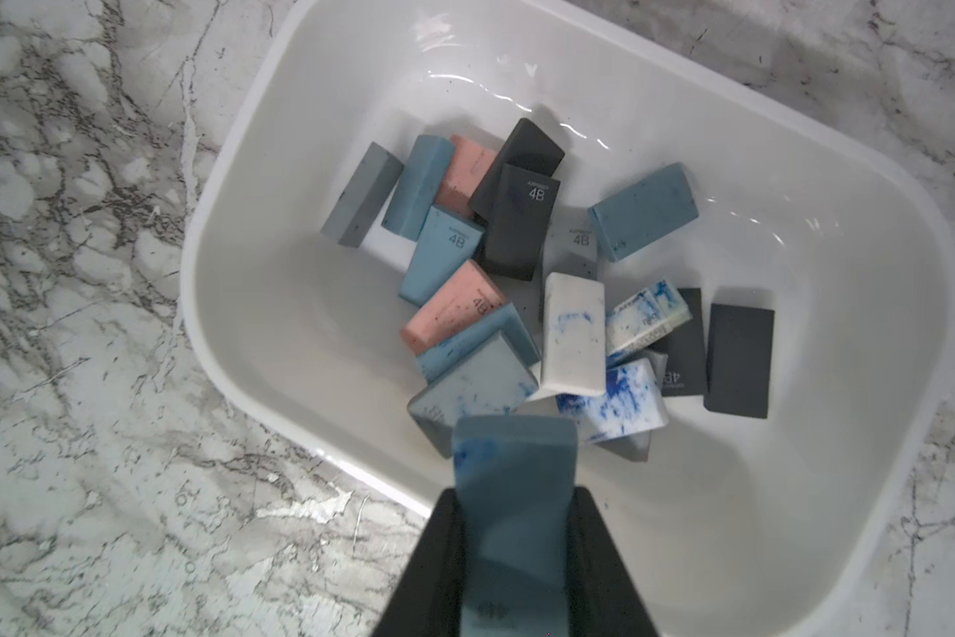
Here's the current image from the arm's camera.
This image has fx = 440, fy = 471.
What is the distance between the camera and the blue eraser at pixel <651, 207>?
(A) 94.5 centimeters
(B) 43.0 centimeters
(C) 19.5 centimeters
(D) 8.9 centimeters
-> (C) 19.5 centimeters
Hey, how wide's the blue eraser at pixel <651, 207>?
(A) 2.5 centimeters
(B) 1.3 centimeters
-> (A) 2.5 centimeters
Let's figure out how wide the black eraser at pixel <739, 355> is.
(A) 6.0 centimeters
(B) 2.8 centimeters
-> (B) 2.8 centimeters
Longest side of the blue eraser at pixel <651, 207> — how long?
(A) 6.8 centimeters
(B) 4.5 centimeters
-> (B) 4.5 centimeters
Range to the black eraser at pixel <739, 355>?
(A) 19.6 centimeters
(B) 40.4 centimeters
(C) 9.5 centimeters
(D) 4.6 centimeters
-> (A) 19.6 centimeters
